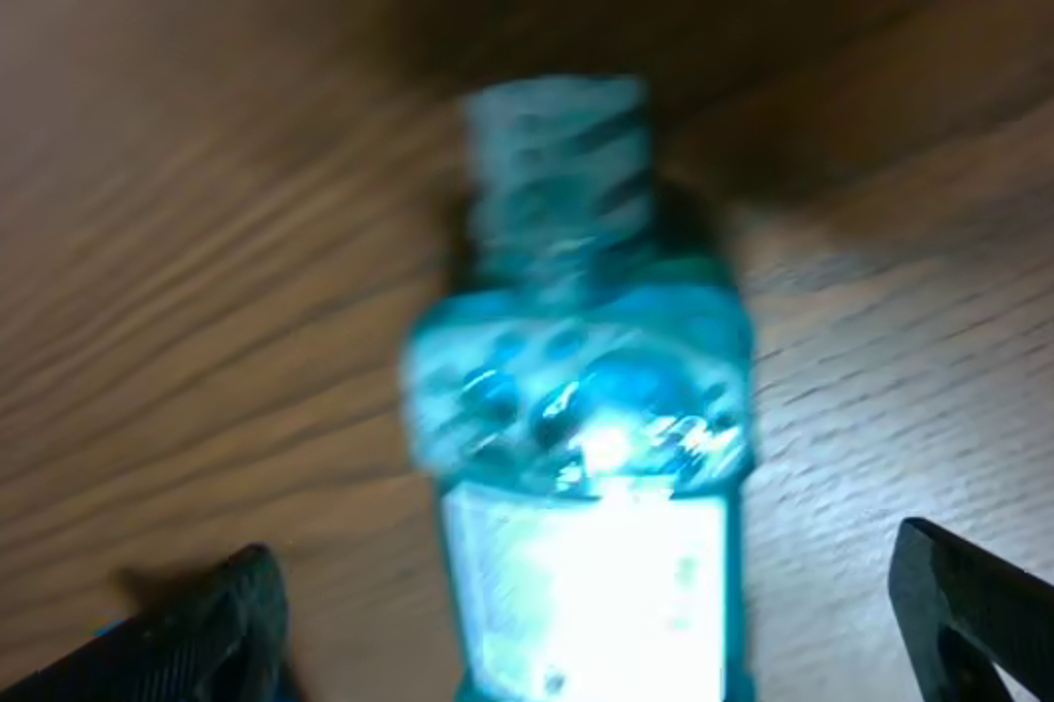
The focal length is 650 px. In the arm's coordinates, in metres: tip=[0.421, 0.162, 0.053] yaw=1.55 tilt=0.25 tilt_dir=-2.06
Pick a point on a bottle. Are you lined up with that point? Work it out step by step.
Bottle: pixel (579, 428)
Where the gripper would land: (599, 515)
Offset right in the picture ≈ -0.003 m
Offset up in the picture ≈ 0.017 m
Picture right, in the arm's axes = (cos(yaw), sin(yaw)) = (cos(1.55), sin(1.55)) = (0.021, 1.000)
Picture up, in the arm's axes = (-sin(yaw), cos(yaw)) = (-1.000, 0.021)
Move = offset right × picture right + offset up × picture up = -0.003 × (0.021, 1.000) + 0.017 × (-1.000, 0.021) = (-0.017, -0.003) m
New position = tip + move = (0.421, 0.162) + (-0.017, -0.003) = (0.404, 0.159) m
Length of the move = √((-0.017)² + (-0.003)²) = 0.017 m
Lined up (within 0.02 m)? 0.017 < 0.02, so yes
